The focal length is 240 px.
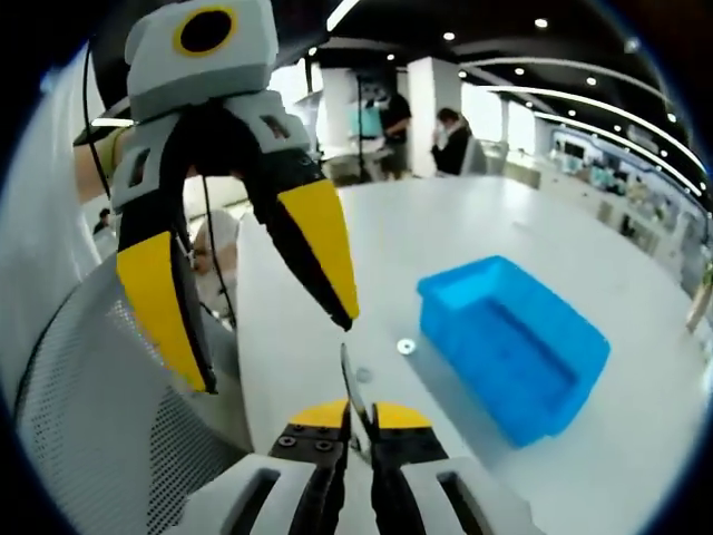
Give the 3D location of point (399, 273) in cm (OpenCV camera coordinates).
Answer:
(5.4, -1.5, 31.1)

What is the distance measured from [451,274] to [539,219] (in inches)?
20.31

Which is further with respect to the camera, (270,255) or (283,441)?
(270,255)

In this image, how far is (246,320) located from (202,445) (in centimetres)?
15.5

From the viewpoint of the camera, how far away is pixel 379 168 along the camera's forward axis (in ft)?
7.152

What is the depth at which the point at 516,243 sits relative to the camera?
372mm

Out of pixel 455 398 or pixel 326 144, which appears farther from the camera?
pixel 326 144

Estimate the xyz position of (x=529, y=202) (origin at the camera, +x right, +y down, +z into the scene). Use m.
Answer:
(0.583, -0.283, 0.617)

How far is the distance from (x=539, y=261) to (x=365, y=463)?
0.398 m

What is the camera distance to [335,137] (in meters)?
3.487

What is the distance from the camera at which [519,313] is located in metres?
0.215

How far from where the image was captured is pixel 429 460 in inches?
2.19

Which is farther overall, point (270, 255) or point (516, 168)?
point (516, 168)

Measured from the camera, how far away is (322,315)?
0.254 m

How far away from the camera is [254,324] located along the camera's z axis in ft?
0.812

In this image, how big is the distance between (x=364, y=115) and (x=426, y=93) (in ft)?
7.340

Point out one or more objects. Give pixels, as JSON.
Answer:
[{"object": "mesh chair", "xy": [101, 446]}]

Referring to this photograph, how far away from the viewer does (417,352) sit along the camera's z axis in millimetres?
207
